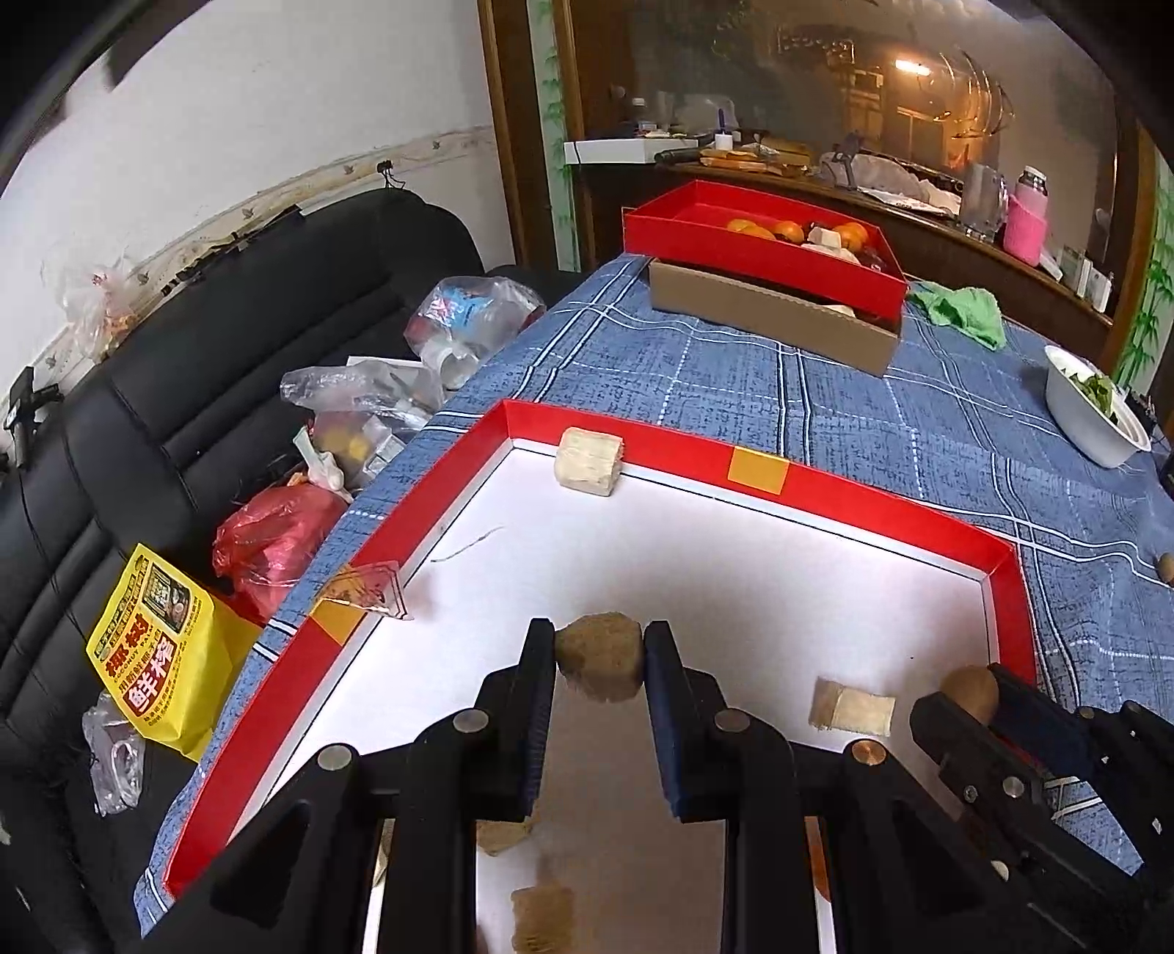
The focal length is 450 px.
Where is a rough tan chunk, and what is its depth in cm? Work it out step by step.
Location: (601, 647)
Edges: (599, 613), (599, 700)
Apparent size = 700 - 613 = 87 px
True size ≈ 2.3 cm
Depth = focal length × true size / apparent size = 450 × 2.3 / 87 = 11.9 cm
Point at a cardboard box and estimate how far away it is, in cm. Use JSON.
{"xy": [760, 310], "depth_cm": 29.5}
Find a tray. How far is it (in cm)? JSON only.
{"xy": [679, 227], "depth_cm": 29.8}
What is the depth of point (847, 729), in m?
0.112
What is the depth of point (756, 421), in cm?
24.0
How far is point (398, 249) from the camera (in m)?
0.834
